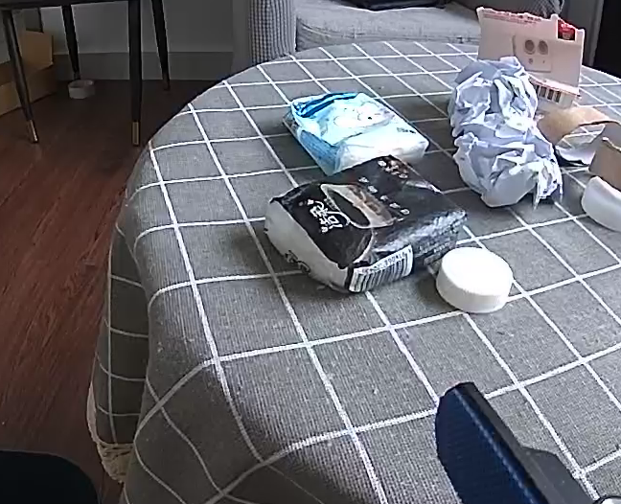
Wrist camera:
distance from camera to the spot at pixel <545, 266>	10 in
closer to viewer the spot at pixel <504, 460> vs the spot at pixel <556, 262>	The spot at pixel <504, 460>
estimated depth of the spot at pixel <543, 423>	7 in
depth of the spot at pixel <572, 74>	14 in
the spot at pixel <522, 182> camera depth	11 in
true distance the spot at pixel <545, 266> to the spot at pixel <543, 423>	4 in
